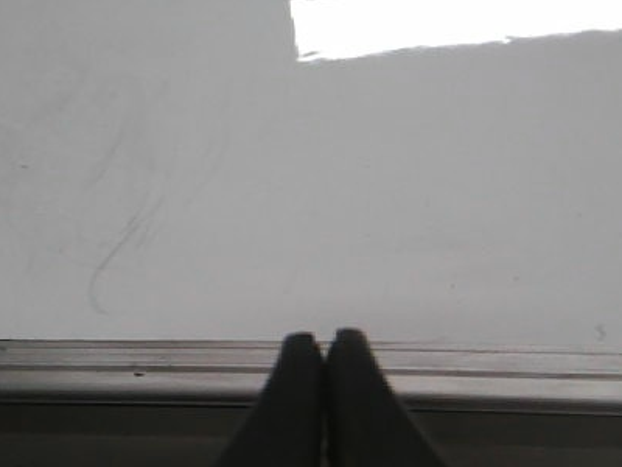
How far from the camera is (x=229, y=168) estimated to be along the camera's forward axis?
293mm

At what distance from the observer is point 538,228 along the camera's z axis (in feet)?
0.868

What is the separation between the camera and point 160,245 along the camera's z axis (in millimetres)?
292

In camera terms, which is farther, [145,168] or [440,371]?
[145,168]

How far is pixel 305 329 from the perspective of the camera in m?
0.274

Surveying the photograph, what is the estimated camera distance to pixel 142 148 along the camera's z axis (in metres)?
0.302

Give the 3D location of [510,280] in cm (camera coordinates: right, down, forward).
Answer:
(6.9, 1.6, 26.3)

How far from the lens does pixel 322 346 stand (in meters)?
0.267

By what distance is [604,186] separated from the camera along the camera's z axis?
262 mm

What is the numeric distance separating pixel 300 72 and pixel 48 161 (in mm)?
108

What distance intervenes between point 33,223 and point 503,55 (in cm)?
19.3

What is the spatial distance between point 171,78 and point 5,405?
0.459 ft

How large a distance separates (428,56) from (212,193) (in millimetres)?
98

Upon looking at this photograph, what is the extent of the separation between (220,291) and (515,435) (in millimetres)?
115

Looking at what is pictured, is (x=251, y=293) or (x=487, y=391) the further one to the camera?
(x=251, y=293)

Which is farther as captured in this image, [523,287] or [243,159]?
[243,159]

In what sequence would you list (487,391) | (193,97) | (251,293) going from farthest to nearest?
(193,97) → (251,293) → (487,391)

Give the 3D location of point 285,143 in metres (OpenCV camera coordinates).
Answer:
(-0.010, -0.034, 0.290)

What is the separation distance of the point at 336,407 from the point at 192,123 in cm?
22.2

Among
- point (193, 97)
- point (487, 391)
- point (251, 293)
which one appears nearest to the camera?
point (487, 391)

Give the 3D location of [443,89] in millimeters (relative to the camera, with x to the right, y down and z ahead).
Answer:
(50, -54, 281)

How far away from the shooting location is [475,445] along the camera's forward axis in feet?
0.915

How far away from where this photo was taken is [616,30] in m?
0.272
